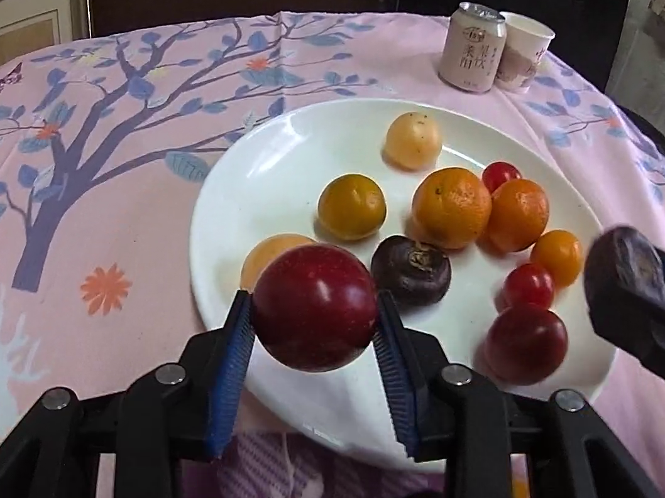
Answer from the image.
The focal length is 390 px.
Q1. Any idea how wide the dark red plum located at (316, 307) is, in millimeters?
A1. ~35 mm

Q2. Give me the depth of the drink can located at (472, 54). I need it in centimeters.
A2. ~35.9 cm

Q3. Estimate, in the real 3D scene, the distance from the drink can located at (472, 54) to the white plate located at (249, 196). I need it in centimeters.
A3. ~29.0 cm

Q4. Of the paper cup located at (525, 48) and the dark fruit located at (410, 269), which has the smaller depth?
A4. the dark fruit

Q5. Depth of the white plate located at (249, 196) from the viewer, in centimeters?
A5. ~22.4 cm

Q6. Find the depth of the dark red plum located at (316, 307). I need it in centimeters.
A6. ~10.0 cm

